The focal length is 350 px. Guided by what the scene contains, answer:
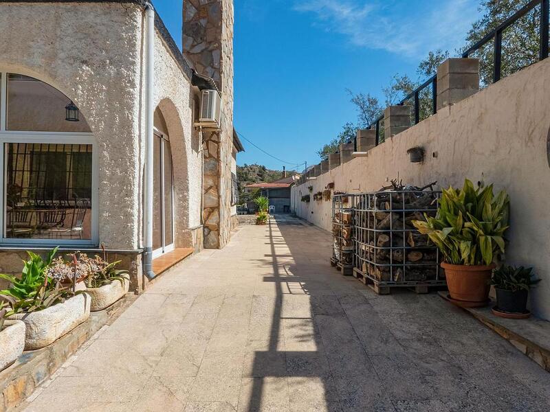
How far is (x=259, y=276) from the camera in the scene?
18.2 ft

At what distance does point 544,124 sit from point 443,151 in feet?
6.64

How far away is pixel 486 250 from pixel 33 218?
216 inches

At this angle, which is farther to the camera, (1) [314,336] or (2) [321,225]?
(2) [321,225]

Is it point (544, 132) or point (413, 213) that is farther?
point (413, 213)

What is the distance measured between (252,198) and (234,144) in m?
13.8

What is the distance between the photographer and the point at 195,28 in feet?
27.3

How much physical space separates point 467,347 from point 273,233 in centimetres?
1028

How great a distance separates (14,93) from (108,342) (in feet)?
11.8

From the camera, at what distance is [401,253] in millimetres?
4598

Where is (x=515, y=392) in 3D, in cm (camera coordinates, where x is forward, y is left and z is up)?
(240, -166, -129)

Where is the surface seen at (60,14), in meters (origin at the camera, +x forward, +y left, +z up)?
(4.16, 2.55, 2.28)

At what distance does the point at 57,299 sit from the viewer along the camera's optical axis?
9.77 ft

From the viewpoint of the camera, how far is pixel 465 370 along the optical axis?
8.82 ft

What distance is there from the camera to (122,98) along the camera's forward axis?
4.18 metres

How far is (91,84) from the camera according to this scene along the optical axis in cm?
417

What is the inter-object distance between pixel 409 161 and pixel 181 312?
5.00 meters

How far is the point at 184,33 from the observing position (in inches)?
330

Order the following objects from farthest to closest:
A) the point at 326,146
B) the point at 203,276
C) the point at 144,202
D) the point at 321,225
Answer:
the point at 326,146, the point at 321,225, the point at 203,276, the point at 144,202

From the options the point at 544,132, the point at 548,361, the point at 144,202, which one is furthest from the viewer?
the point at 144,202

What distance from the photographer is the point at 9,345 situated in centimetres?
228

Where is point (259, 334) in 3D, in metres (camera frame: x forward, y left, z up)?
(3.33, 0.15, -1.23)
